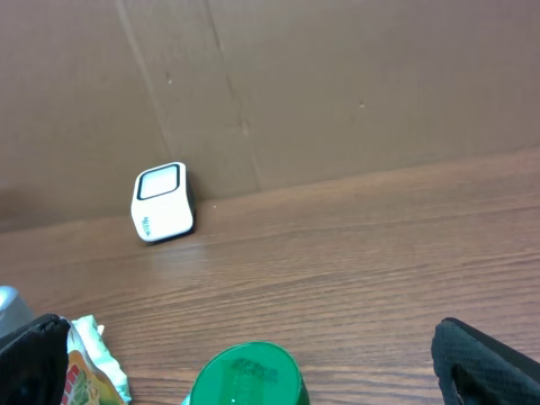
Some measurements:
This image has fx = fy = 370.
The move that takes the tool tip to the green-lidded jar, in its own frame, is zero centimetres to the left, eleven centimetres down and eight centimetres forward.
